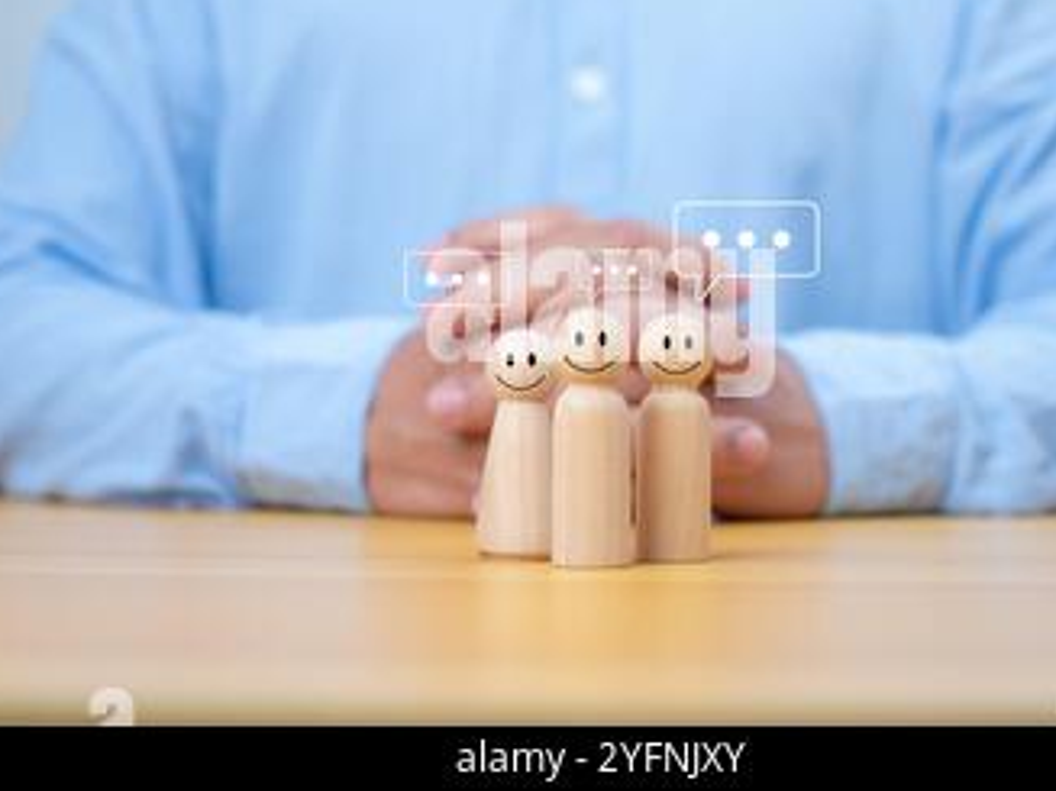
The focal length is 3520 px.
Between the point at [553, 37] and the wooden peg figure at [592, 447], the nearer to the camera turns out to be the wooden peg figure at [592, 447].
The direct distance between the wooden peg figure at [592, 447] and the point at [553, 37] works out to 0.6 m.
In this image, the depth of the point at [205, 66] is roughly 1.8 m.
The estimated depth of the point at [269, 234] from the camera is 1.8 m.
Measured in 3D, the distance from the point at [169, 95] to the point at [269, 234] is 0.1 m.
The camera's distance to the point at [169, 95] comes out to 1.8 m.
